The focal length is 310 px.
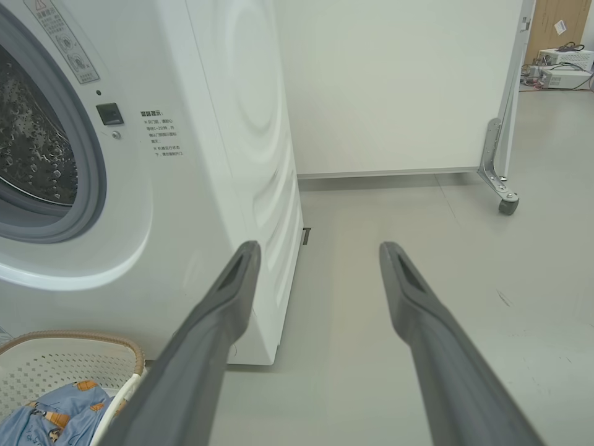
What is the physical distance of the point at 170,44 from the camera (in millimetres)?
271

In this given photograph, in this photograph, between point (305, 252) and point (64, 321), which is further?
point (305, 252)

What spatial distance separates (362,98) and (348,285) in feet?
1.794

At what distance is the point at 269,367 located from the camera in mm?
561

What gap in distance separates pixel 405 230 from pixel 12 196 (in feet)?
2.799

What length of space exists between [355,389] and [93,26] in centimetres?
58.0

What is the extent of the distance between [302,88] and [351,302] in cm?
62.3

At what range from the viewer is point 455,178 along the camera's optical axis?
1.093 metres

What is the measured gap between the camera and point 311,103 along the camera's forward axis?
92.9 cm

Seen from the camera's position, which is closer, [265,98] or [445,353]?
[445,353]

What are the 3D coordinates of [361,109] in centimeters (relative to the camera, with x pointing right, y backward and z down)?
(18.8, -92.2, -33.8)

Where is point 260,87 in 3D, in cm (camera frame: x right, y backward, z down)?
(-6.0, -51.9, -22.3)

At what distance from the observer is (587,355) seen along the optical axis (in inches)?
19.53

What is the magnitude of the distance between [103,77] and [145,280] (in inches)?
10.03

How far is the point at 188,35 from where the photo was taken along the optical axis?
29.6cm

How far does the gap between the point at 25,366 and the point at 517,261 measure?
1037mm

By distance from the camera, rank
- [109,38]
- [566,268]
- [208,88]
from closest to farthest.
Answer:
[109,38] → [208,88] → [566,268]

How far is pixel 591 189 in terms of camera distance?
36.87 inches

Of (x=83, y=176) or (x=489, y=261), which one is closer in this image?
(x=83, y=176)

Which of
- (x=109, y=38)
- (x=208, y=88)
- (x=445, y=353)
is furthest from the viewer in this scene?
(x=208, y=88)

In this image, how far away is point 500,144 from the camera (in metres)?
0.942

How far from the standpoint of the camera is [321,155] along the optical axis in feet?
3.325

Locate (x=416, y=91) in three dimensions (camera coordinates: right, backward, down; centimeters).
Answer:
(34.0, -88.2, -37.4)
